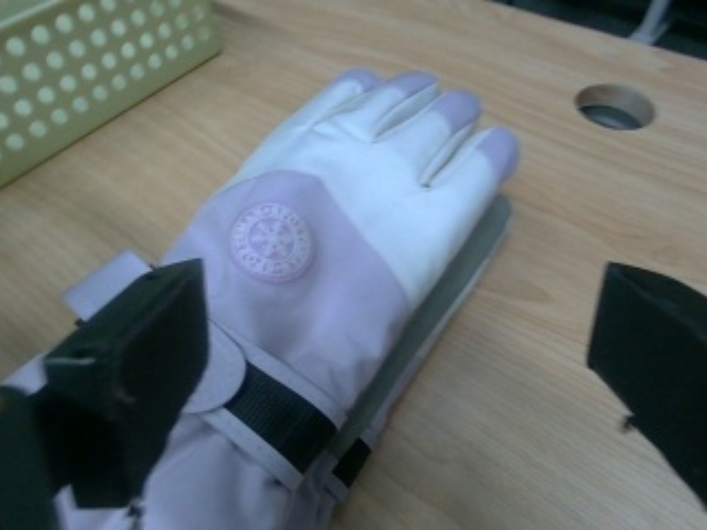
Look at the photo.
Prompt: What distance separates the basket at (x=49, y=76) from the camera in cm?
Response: Approximately 28.0 centimeters.

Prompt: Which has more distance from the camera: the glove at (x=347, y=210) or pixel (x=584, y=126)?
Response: Pixel (x=584, y=126).

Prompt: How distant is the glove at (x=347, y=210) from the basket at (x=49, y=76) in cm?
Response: Approximately 22.4 centimeters.

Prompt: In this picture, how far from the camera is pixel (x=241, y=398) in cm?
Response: Approximately 13.5 centimeters.

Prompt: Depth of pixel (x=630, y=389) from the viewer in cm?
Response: Approximately 8.2 centimeters.

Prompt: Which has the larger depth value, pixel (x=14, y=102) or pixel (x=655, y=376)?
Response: Pixel (x=14, y=102).

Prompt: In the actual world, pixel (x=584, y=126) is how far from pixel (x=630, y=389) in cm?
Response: Approximately 26.9 centimeters.

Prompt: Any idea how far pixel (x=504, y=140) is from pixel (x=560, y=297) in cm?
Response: Approximately 8.2 centimeters.

